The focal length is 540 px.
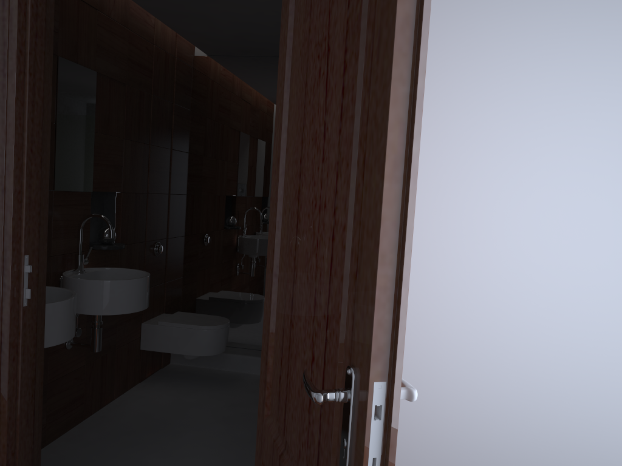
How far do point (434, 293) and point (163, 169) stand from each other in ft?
9.31

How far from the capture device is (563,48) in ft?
3.83

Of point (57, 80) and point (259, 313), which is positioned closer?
point (57, 80)

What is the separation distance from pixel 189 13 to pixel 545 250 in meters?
2.59

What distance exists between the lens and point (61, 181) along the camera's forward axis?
2.63 m

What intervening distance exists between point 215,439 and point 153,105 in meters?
2.09

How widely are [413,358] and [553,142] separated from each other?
22.7 inches

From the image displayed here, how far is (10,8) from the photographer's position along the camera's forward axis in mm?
1342

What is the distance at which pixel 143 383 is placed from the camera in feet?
11.8

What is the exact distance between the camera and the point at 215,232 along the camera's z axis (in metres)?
4.09

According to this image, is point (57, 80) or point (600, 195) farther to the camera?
point (57, 80)

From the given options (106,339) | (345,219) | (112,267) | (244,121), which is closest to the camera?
(345,219)

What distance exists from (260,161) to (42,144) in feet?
8.49

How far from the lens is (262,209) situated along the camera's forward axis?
13.2ft

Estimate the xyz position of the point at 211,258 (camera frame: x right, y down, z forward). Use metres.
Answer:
(-0.76, 0.19, 4.11)

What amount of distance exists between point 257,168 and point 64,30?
1706 mm

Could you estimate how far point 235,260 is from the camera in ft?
13.4

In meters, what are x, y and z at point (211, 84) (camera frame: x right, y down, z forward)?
(-0.75, -1.12, 4.03)

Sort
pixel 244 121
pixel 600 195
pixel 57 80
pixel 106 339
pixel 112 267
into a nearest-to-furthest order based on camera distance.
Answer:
pixel 600 195, pixel 57 80, pixel 112 267, pixel 106 339, pixel 244 121

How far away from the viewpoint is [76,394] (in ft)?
9.52

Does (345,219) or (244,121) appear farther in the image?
(244,121)

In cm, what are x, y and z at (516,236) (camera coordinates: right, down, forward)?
(46, 1, 121)

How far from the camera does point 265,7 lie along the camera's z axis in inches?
114
